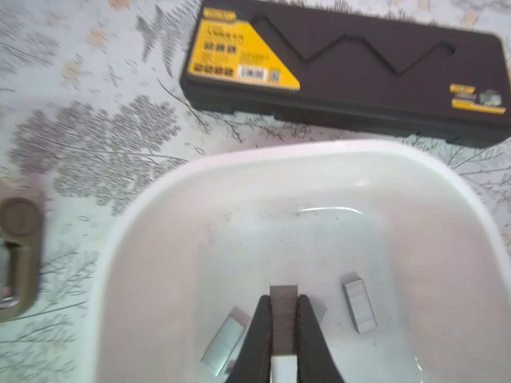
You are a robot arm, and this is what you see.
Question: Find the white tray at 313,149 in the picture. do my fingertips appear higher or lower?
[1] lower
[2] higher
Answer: 1

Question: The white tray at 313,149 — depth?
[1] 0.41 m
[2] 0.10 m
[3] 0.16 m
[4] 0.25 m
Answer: 2

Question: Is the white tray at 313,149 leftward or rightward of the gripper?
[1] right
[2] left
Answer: 1

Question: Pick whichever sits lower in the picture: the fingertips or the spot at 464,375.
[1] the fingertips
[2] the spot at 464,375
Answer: 2

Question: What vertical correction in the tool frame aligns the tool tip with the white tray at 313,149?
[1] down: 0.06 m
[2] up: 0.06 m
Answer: 2

